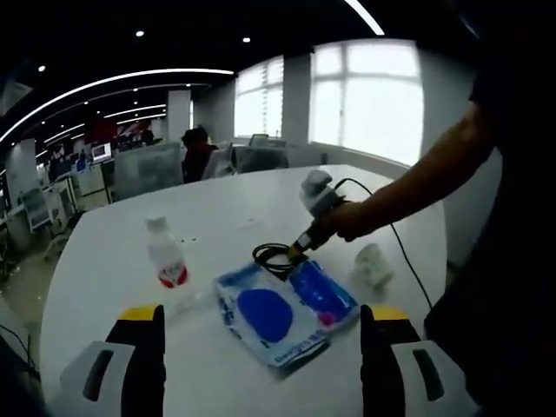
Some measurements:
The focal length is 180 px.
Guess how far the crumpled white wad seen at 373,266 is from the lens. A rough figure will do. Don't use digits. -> Thirty-four centimetres.
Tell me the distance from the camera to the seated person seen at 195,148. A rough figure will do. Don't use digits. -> One hundred sixty-one centimetres.
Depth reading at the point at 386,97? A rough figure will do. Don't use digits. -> One hundred sixty-two centimetres.
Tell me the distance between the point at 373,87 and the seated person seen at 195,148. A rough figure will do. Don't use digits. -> Two hundred thirty-six centimetres.
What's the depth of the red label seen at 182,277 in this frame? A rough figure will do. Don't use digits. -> Twenty-five centimetres.
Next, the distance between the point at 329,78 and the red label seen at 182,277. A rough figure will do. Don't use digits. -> Three hundred eighteen centimetres.
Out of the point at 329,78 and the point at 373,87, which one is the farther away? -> The point at 329,78.
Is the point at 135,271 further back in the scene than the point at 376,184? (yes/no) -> No.
